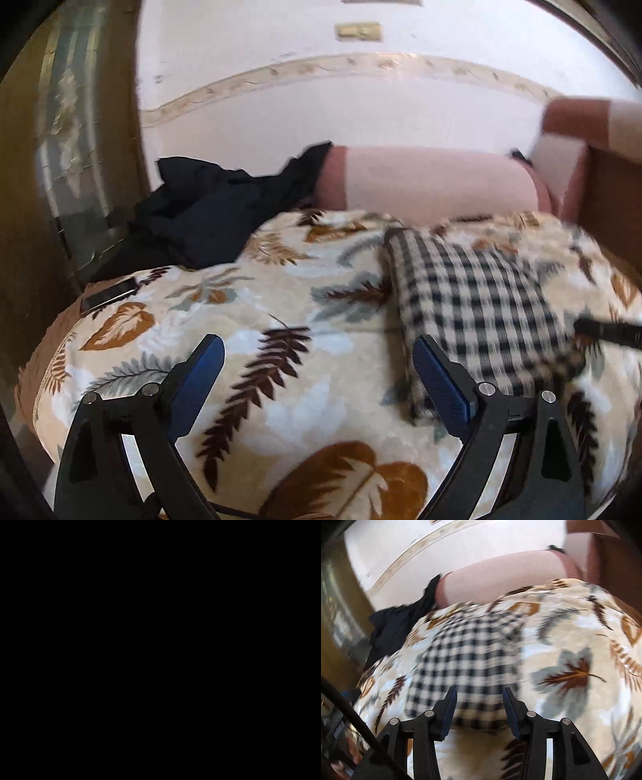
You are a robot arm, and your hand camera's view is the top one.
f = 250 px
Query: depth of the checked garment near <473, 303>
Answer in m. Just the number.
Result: 0.241
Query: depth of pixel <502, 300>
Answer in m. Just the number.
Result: 0.234
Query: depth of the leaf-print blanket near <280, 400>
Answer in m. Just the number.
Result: 0.221
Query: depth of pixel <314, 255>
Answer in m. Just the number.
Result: 0.506
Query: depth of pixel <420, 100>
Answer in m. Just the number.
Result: 0.718
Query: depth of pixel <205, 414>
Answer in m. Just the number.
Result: 0.198
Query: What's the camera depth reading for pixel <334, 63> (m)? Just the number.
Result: 0.697
